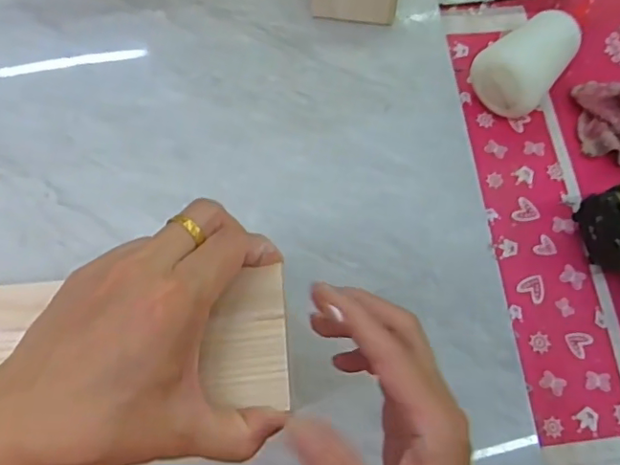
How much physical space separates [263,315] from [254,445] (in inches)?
2.46

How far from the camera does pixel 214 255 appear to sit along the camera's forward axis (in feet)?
0.848

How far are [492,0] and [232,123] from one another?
284mm

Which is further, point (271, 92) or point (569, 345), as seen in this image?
point (271, 92)

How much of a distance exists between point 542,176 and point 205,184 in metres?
0.284

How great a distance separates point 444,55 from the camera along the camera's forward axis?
48.7 cm

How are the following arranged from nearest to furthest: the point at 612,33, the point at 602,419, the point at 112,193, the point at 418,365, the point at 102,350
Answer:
the point at 102,350 < the point at 418,365 < the point at 602,419 < the point at 112,193 < the point at 612,33

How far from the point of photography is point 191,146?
468mm

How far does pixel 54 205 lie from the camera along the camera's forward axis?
45.5 centimetres

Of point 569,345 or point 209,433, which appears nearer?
point 209,433

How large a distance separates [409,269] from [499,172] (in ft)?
0.418

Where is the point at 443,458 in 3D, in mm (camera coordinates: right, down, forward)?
(62, 104, 257)

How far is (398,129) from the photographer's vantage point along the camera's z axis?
46.4 centimetres

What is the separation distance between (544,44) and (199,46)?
297 mm

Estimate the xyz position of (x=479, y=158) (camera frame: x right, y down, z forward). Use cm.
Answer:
(14.8, -6.5, 47.7)

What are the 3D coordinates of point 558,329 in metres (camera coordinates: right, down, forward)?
(0.193, 0.075, 0.424)

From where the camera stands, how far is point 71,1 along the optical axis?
1.694 feet

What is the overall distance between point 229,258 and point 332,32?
0.308 m

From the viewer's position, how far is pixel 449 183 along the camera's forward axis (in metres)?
0.446

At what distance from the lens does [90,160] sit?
0.468 meters

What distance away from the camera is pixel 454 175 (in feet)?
1.469

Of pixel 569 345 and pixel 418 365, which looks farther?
pixel 569 345

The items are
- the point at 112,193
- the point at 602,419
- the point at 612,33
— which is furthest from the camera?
the point at 612,33
